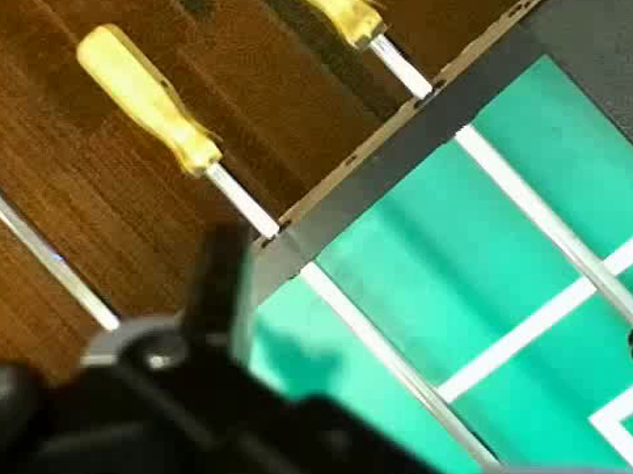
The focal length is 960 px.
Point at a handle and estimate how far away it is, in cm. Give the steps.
Position in the image: (114, 60)
Endpoints: (89, 34), (210, 166)
Apparent span = sqrt((210 - 89)**2 + (166 - 34)**2) = 179 px
Actual span ~ 12.1 cm
Depth = focal length * actual span / apparent span = 960 * 12.1 / 179 = 64.9 cm
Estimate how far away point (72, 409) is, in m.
0.113
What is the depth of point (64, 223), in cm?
151.5
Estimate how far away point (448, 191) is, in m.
0.723
